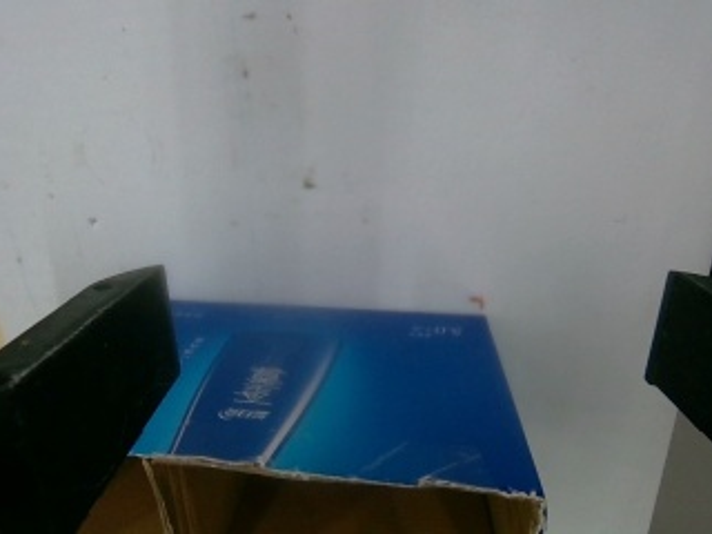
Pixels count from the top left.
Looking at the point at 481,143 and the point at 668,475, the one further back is the point at 668,475.
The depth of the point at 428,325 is 30 cm.
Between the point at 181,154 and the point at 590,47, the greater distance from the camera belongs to the point at 181,154.
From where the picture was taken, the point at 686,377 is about 9 cm away.
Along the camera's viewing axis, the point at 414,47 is 28 cm out.
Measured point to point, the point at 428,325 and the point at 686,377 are 22 cm apart.
